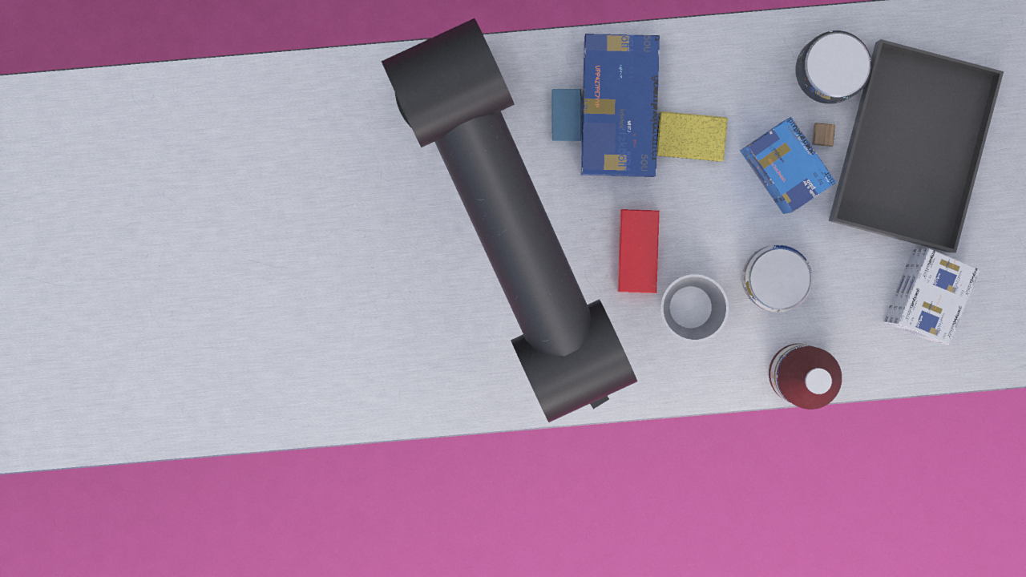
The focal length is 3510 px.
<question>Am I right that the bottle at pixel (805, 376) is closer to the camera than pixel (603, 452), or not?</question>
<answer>yes</answer>
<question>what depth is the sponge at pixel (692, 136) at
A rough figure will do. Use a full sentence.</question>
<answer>The sponge at pixel (692, 136) has a depth from the camera of 4.4 m.</answer>
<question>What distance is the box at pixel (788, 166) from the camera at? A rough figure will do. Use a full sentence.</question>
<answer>The box at pixel (788, 166) appears at a camera distance of 4.3 m.</answer>
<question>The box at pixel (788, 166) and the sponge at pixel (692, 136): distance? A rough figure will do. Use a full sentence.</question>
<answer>From the box at pixel (788, 166) to the sponge at pixel (692, 136) it is 0.2 m.</answer>
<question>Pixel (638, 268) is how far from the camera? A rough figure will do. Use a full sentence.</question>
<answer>Relative to the camera, pixel (638, 268) sits at a depth of 4.4 m.</answer>
